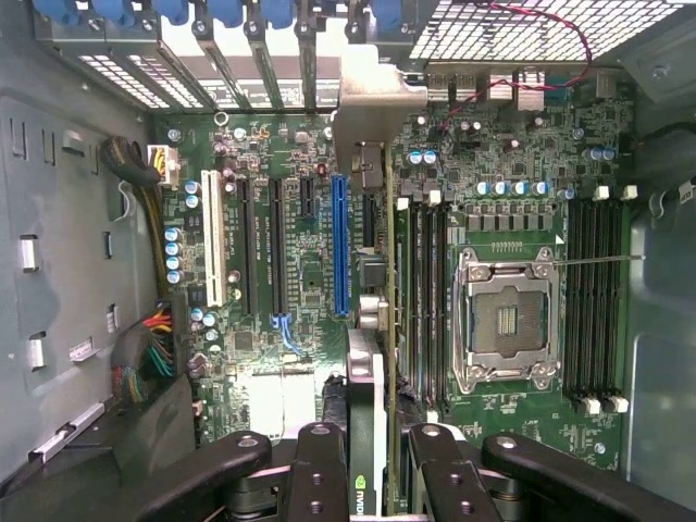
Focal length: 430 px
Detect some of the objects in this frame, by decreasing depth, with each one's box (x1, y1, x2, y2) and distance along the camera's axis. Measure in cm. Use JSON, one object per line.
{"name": "black memory slot", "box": [562, 201, 576, 398], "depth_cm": 30.2}
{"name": "black memory slot", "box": [605, 203, 624, 394], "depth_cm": 30.1}
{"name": "silver CPU socket", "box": [451, 247, 559, 394], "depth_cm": 29.8}
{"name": "black memory slot", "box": [407, 204, 422, 395], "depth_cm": 29.7}
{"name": "black memory slot", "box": [435, 206, 449, 408], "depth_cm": 29.1}
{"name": "black memory slot", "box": [421, 204, 435, 406], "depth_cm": 28.9}
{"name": "blue PCIe slot", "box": [332, 176, 350, 316], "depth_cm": 28.7}
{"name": "green motherboard", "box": [157, 88, 633, 469], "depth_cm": 28.4}
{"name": "black PCIe slot", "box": [362, 195, 376, 247], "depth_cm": 28.4}
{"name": "black PCIe slot", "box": [269, 179, 288, 315], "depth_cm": 28.3}
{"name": "black PCIe slot", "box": [237, 179, 258, 315], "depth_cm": 28.1}
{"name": "black PCIe slot", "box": [300, 177, 315, 217], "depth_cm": 27.9}
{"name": "white PCI slot", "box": [201, 171, 226, 307], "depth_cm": 27.4}
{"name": "multicolored cable bundle", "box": [144, 309, 175, 377], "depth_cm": 25.4}
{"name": "multicolored cable bundle", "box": [112, 366, 147, 403], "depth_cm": 21.7}

